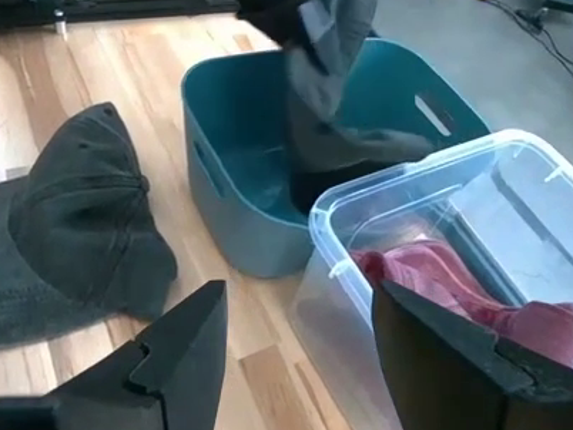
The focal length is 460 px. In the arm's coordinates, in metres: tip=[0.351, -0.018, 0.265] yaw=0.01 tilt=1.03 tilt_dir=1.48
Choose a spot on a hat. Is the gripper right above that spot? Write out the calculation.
Hat: at (34, 255)
Spot straight below the gripper: below the picture
Offset right in the picture: about -0.150 m
Offset up in the picture: about 0.138 m
Picture right, in the arm's axes = (cos(yaw), sin(yaw)) = (cos(0.01), sin(0.01)) = (1.000, 0.010)
Picture up, in the arm's axes = (-sin(yaw), cos(yaw)) = (-0.010, 1.000)
Move = offset right * picture right + offset up * picture up = -0.150 * (1.000, 0.010) + 0.138 * (-0.010, 1.000) = (-0.151, 0.137) m
New position = tip + move = (0.351, -0.018) + (-0.151, 0.137) = (0.200, 0.119) m
Length of the move = sqrt((-0.151)^2 + 0.137^2) = 0.204 m
Lined up (within 0.02 m)? 0.204 >= 0.02, so no
